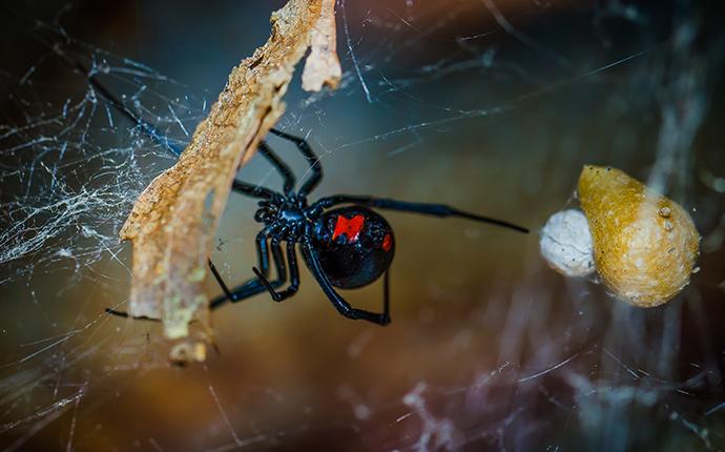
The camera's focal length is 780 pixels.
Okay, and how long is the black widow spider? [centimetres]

roughly 4.8 cm

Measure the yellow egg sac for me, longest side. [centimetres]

roughly 1.3 cm

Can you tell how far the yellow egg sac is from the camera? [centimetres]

roughly 6.2 cm

